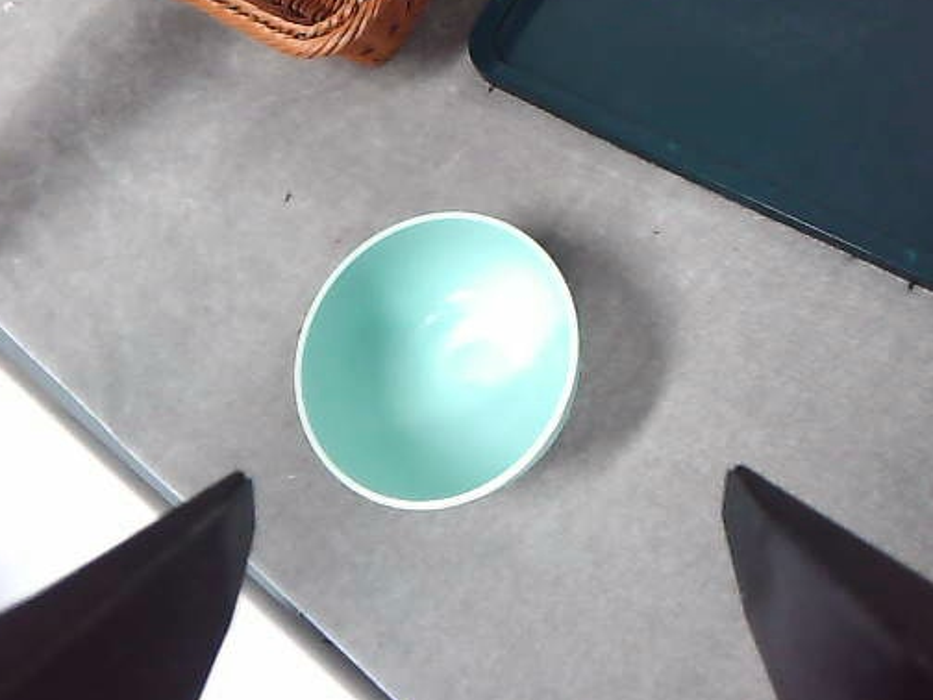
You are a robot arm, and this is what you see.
To grasp the tray at x=826, y=43, the jaws have to slide right.
The lateral move that lines the hand up with the round mint-green ceramic bowl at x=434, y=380 is 25 mm to the left.
The gripper's remaining advance to be level with the tray at x=826, y=43 is 281 mm.
In image space, the end effector points at the tray at x=826, y=43 after moving up.
